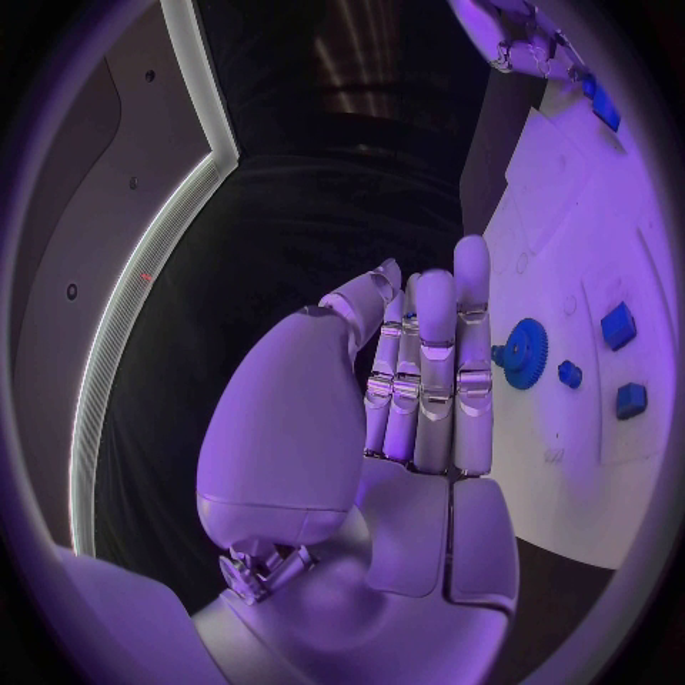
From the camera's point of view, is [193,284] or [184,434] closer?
[184,434]

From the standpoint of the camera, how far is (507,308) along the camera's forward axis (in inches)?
8.54

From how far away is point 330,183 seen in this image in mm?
837

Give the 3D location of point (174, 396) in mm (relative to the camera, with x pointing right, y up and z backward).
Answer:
(-669, -162, -578)

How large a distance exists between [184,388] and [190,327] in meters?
0.216

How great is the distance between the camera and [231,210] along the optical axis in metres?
0.872

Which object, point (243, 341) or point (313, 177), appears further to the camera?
point (313, 177)

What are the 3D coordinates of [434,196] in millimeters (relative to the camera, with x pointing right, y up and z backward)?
(423, 564, -764)

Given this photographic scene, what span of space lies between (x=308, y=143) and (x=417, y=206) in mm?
741

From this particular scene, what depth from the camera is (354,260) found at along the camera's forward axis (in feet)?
2.260

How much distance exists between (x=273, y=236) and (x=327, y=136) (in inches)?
24.87

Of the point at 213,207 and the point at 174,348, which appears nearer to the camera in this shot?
the point at 174,348

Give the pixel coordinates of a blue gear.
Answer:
(524, 353)

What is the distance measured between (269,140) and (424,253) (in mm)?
1148

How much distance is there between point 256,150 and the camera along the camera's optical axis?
0.995 metres

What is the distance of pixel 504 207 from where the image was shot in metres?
0.253

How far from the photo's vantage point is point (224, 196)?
933mm

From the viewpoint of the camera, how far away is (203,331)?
0.663 meters
